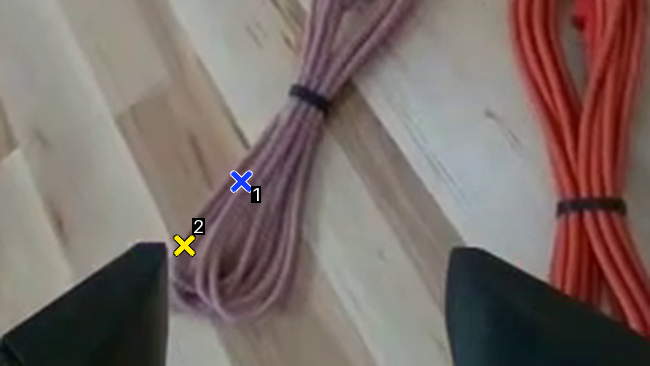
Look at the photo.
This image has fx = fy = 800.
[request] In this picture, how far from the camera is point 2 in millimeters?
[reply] About 286 mm.
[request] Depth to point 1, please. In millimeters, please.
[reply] About 286 mm.
